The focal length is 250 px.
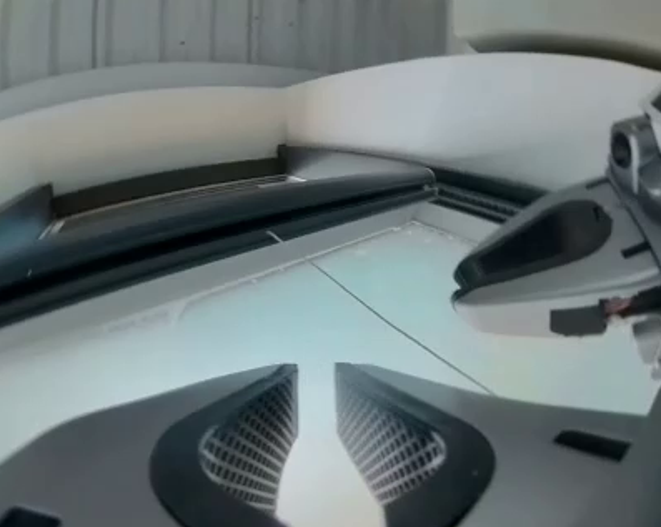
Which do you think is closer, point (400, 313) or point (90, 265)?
point (90, 265)

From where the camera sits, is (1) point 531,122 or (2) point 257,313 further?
(1) point 531,122

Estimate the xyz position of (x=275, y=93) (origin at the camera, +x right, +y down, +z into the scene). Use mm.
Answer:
(-221, -696, 889)

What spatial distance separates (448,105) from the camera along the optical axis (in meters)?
0.459

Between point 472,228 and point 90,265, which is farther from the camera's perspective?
point 472,228

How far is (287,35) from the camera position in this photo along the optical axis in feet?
3.371

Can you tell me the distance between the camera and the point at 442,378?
195mm

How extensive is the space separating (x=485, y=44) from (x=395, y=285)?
51.5cm

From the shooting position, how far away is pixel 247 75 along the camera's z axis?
87.6cm

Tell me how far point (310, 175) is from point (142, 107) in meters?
0.642

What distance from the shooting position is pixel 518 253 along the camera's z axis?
0.141 meters

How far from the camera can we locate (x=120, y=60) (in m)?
0.652

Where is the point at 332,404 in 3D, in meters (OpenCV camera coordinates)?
(0.002, 0.106, 0.176)

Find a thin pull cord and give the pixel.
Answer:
(387, 321)

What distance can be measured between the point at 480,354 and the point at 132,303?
0.361 meters

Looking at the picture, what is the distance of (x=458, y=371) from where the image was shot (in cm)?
20.0

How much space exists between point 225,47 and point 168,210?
122.1 centimetres

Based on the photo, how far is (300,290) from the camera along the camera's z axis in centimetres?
30.6
